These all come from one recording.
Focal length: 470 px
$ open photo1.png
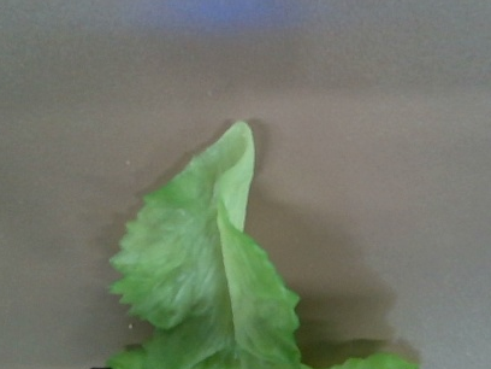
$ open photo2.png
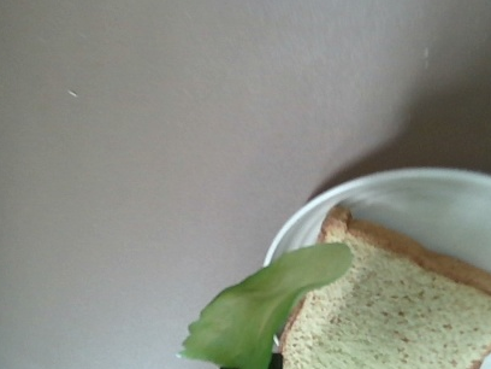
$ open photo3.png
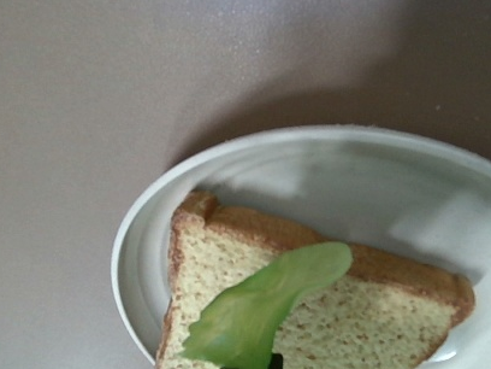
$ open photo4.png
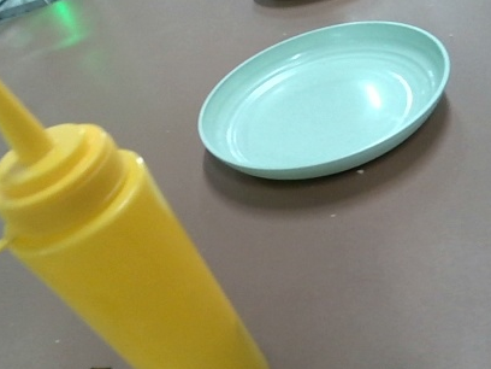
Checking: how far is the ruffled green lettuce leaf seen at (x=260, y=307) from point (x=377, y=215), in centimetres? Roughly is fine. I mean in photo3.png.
6 centimetres
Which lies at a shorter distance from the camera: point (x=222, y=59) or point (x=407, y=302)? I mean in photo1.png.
point (x=222, y=59)
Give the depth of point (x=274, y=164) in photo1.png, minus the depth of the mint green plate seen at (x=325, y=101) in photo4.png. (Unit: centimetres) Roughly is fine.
-24 centimetres
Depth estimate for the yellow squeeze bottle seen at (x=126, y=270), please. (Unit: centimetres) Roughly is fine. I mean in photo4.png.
14 centimetres
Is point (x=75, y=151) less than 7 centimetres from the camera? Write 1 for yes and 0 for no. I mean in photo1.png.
0
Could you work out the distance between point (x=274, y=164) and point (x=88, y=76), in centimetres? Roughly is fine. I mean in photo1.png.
5 centimetres
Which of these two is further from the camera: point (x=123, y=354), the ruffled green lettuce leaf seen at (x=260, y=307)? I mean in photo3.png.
point (x=123, y=354)
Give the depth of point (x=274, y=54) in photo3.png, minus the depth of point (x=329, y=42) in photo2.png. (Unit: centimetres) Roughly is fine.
-7 centimetres
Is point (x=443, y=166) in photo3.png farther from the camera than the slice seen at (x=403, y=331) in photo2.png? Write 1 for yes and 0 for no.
0
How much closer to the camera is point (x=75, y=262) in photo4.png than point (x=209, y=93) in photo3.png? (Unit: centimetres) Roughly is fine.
3 centimetres
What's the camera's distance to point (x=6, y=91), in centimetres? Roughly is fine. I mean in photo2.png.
32 centimetres
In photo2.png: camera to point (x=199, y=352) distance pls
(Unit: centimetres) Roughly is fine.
14 centimetres
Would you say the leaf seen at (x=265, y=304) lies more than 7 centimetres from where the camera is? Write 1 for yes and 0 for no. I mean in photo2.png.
1
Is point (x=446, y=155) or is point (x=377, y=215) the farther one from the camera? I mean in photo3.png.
point (x=377, y=215)
